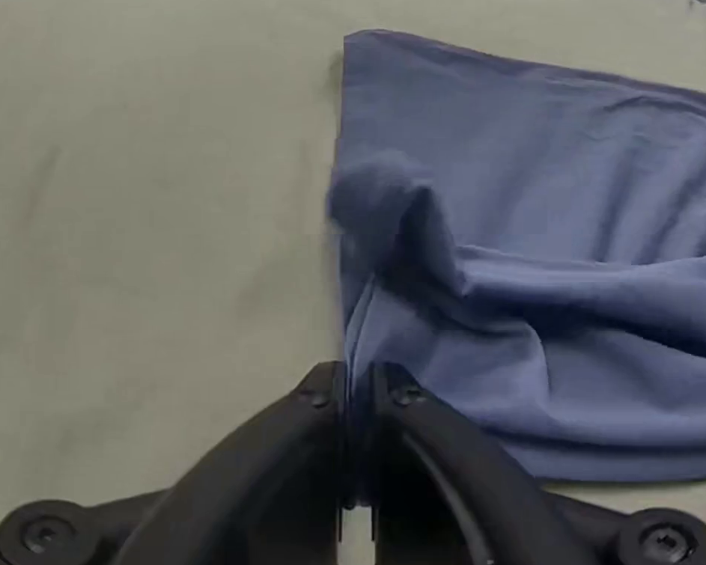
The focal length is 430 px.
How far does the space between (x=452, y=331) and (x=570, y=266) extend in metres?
0.061

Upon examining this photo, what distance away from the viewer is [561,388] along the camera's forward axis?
0.145 metres

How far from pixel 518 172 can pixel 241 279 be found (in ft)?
0.492

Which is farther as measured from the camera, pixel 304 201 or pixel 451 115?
pixel 451 115

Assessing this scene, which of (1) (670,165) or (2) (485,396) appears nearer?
(2) (485,396)

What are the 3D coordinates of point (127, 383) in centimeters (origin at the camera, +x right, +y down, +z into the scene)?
(-8.5, 4.2, 14.9)

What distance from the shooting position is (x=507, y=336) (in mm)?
154

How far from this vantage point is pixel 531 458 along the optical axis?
0.438 feet

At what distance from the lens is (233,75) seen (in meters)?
0.268

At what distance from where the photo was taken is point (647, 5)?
475 mm

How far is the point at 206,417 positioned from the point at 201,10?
38.3 cm

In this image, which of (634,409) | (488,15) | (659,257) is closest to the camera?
(634,409)

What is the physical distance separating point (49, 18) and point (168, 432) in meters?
0.509

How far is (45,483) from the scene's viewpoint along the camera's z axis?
0.404ft

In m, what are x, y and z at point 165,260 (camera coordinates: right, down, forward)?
(-0.084, -0.007, 0.181)

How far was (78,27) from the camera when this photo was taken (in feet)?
1.079

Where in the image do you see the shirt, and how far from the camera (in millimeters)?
(610, 234), 188 millimeters

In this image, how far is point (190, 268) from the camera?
18.0 cm
